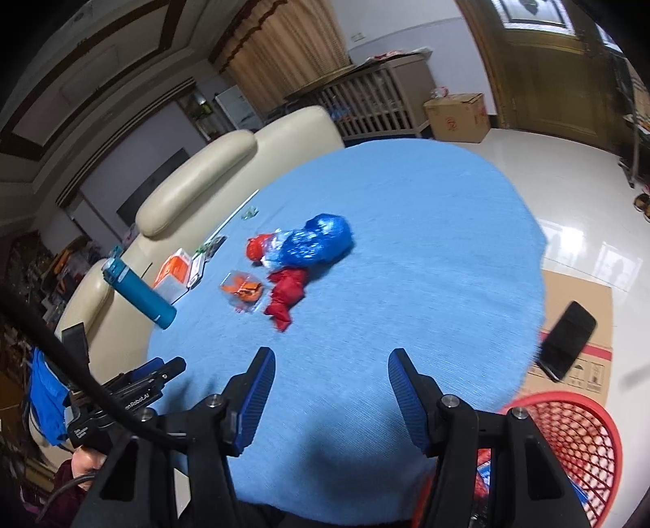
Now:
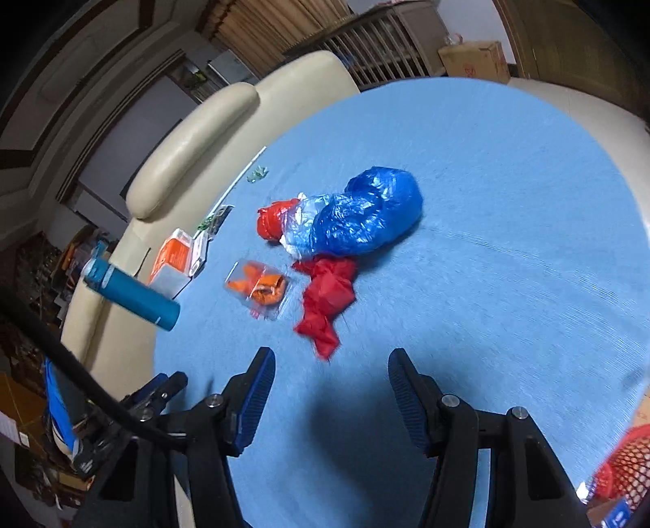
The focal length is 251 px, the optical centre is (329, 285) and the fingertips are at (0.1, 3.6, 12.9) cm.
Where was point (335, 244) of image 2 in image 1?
[293, 259]
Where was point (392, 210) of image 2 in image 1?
[328, 240]
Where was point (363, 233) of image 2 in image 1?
[309, 252]
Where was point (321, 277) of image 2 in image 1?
[283, 279]
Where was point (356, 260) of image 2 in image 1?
[306, 270]
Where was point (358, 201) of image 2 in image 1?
[308, 233]
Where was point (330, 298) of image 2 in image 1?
[287, 292]
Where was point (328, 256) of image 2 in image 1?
[289, 267]
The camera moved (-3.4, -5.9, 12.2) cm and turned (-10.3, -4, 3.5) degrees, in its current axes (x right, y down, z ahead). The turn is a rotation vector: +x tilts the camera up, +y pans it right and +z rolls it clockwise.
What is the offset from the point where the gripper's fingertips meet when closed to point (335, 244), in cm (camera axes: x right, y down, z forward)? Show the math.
In image 1: (293, 259)
Lens distortion: small
Corrected for the turn = (293, 259) rotated by (10.3, 4, -3.5) degrees = (307, 214)
Disparity in y = 214 - 244 = -30 px
Pixels from centre = 214 - 285 = -71 px
Depth = (focal length · move down - pixels from centre · move ahead) / disparity = (251 · (-5.9) - (-71) · 12.2) / (-30) = (-1480.9 - (-866.2)) / (-30) = -614.7 / (-30) = 20.5 cm
Right of the camera = (x - centre x) · depth / focal length = (335 - 329) · 20.5 / 251 = 0.5 cm
Down from the camera = (y - centre y) · depth / focal length = (244 - 285) · 20.5 / 251 = -3.3 cm
From the fingertips = (right, down, depth) - fingertips = (0.5, -3.3, 20.5) - (0.1, 3.6, 12.9) = (0.4, -6.9, 7.6) cm
Between the fingers? no
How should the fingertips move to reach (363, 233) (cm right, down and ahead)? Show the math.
In image 1: (309, 252)
Lens distortion: small
Corrected for the turn = (309, 252) rotated by (10.3, 4, -3.5) degrees = (323, 205)
Disparity in x = 323 - 363 = -40 px
Pixels from centre = 323 - 329 = -6 px
Depth = (focal length · move right - pixels from centre · move ahead) / disparity = (251 · (-3.4) - (-6) · 12.2) / (-40) = (-853.4 - (-73.2)) / (-40) = -780.2 / (-40) = 19.5 cm
Right of the camera ≈ 2.7 cm
Down from the camera ≈ -4.2 cm
From the fingertips = (right, down, depth) - fingertips = (2.7, -4.2, 19.5) - (0.1, 3.6, 12.9) = (2.6, -7.8, 6.6) cm
Between the fingers? no
